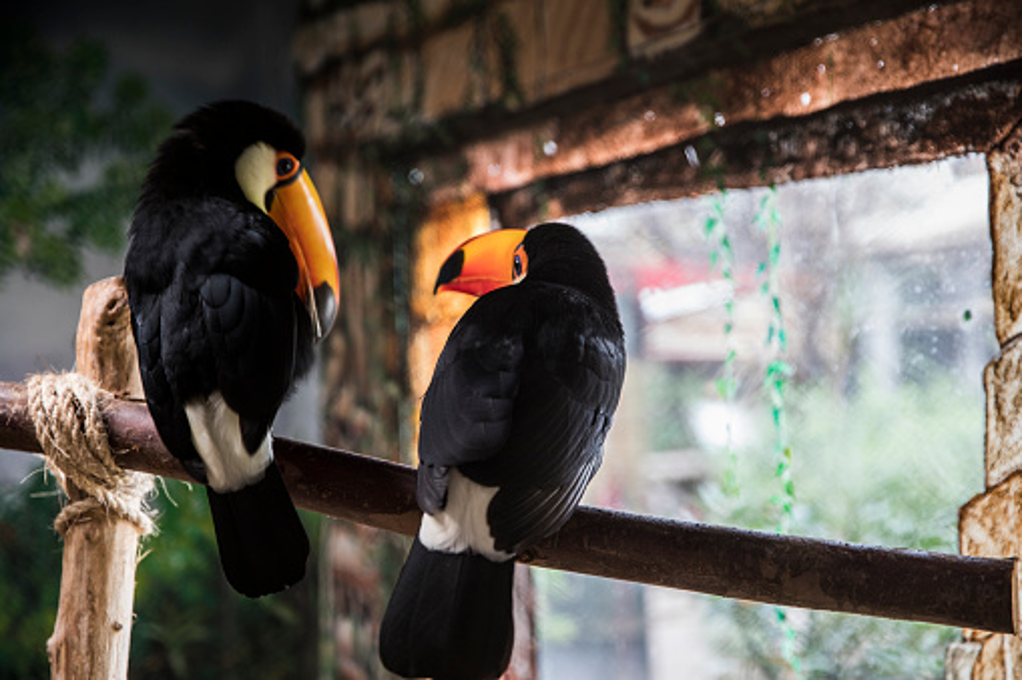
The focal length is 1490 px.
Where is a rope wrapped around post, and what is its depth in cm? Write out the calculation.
Position in the image: (85, 452)
Endpoints: (43, 374), (141, 534)
Apparent span = √((141 − 43)² + (534 − 374)²) = 188 px
Real span ≈ 19.0 cm
Depth = focal length × real span ÷ apparent span = 1490 × 19.0 ÷ 188 = 150.6 cm
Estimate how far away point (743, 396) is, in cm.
214.9
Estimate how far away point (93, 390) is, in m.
1.52
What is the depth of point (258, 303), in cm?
138.1
